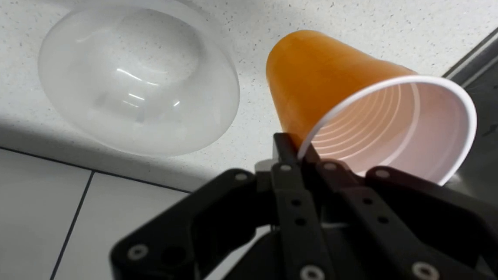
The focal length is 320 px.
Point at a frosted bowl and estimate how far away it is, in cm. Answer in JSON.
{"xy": [139, 80], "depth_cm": 41.3}
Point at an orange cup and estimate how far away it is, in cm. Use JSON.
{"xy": [317, 80], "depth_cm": 16.5}
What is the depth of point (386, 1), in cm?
33.8
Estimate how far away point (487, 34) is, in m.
0.360
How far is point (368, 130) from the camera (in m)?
0.220
